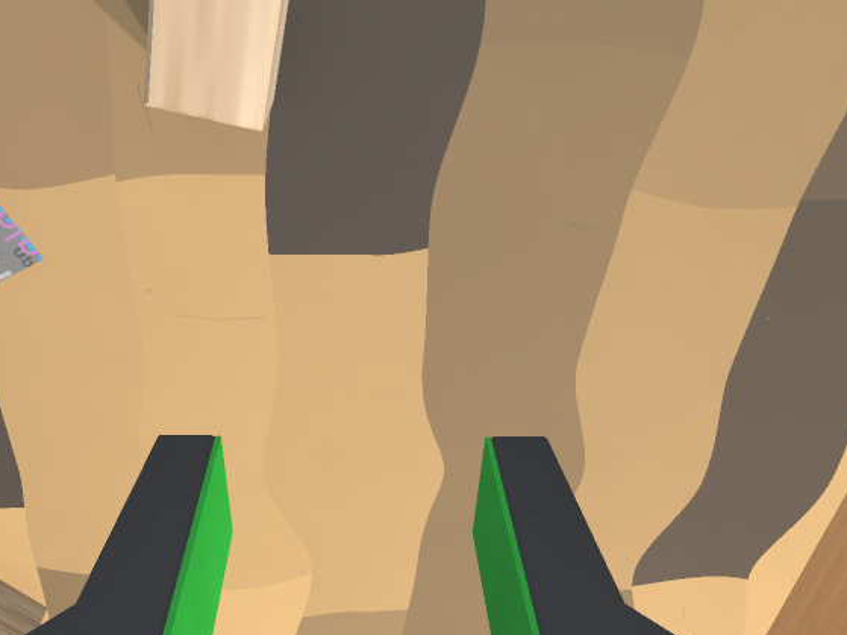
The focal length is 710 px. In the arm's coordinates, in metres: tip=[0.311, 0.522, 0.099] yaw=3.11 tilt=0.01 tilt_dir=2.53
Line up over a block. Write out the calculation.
Block: at (214, 58)
Spot straight below the gripper: (351, 160)
Error right in the picture ≈ -0.032 m
Error up in the picture ≈ 0.035 m
Picture right, in the arm's axes = (cos(yaw), sin(yaw)) = (cos(3.11), sin(3.11)) = (-1.000, 0.032)
Picture up, in the arm's axes = (-sin(yaw), cos(yaw)) = (-0.032, -1.000)
Move = error right × picture right + error up × picture up = -0.032 × (-1.000, 0.032) + 0.035 × (-0.032, -1.000) = (0.031, -0.036) m
New position = tip + move = (0.311, 0.522) + (0.031, -0.036) = (0.342, 0.486) m
Distance to move = √(0.031² + (-0.036)²) = 0.048 m
Lined up already (within 0.02 m)? 0.048 ≥ 0.02, so no
